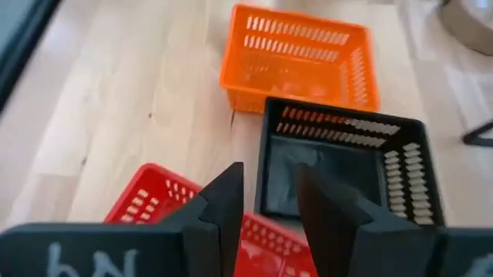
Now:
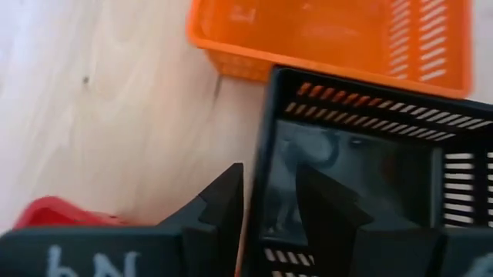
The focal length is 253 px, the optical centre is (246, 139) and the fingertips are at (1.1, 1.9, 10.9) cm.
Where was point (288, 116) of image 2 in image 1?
[279, 133]
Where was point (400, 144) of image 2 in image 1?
[352, 150]
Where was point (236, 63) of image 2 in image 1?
[244, 100]
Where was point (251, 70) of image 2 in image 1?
[253, 104]
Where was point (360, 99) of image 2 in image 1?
[319, 116]
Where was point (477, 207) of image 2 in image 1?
[405, 191]
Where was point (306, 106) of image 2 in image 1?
[289, 125]
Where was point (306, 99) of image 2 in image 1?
[288, 119]
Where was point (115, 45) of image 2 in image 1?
[168, 94]
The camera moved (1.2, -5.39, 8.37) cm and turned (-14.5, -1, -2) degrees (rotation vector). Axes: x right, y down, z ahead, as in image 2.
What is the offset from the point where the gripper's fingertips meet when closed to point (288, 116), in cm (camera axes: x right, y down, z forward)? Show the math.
Match in image 1: (279, 133)
Lens distortion: small
With the camera's turn undone = (279, 133) rotated by (14.5, 1, 2) degrees = (286, 68)
Disparity in y = 68 − 116 = -48 px
Pixels from centre = 68 − 139 = -71 px
Depth = (focal length × move down − pixels from centre × move ahead) / disparity = (253 × (-5.39) − (-71) × 8.37) / (-48) = (-1363.67 − (-594.27)) / (-48) = -769.4 / (-48) = 16.0 cm
Right of the camera = (x − centre x) × depth / focal length = (288 − 246) × 16.0 / 253 = 2.7 cm
Down from the camera = (y − centre y) × depth / focal length = (116 − 139) × 16.0 / 253 = -1.5 cm
From the fingertips = (right, down, depth) − fingertips = (2.7, -1.5, 16.0) − (1.1, 1.9, 10.9) = (1.6, -3.4, 5.1) cm
Between the fingers? no
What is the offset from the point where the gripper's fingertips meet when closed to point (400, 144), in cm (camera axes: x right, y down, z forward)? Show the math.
Match in image 1: (352, 150)
Lens distortion: small
With the camera's turn undone = (352, 150) rotated by (14.5, 1, 2) degrees = (360, 89)
Disparity in y = 89 − 144 = -55 px
Pixels from centre = 89 − 139 = -50 px
Depth = (focal length × move down − pixels from centre × move ahead) / disparity = (253 × (-5.39) − (-50) × 8.37) / (-55) = (-1363.67 − (-418.5)) / (-55) = -945.17 / (-55) = 17.2 cm
Right of the camera ≈ 10.7 cm
Down from the camera ≈ 0.3 cm
From the fingertips = (right, down, depth) − fingertips = (10.7, 0.3, 17.2) − (1.1, 1.9, 10.9) = (9.6, -1.6, 6.3) cm
Between the fingers? no
